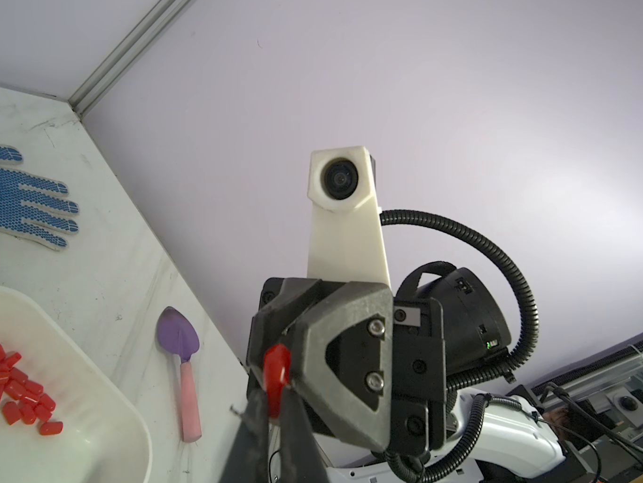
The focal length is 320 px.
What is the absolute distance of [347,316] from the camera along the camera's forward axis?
0.412ft

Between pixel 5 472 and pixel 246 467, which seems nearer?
pixel 246 467

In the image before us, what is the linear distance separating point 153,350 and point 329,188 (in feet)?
1.45

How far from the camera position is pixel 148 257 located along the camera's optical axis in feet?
1.89

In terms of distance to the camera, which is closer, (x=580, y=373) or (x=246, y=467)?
(x=246, y=467)

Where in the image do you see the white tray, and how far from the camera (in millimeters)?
(98, 468), 321 millimeters

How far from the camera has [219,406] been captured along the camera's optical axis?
0.55 m

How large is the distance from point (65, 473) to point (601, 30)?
0.93 meters

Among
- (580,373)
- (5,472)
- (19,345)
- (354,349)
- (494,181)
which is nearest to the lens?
(354,349)

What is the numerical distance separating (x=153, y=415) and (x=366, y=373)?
16.36 inches

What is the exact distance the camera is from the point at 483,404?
0.34 meters

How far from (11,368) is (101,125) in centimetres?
53.8

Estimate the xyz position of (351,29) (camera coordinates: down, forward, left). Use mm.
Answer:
(-367, 585, -53)

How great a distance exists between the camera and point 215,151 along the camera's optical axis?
0.65 metres

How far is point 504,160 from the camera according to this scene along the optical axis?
0.62 m

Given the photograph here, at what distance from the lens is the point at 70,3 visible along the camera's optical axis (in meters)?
0.45

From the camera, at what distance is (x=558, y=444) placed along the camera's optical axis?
0.38 m

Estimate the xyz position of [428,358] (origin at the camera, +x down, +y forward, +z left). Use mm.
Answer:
(53, 166, -51)
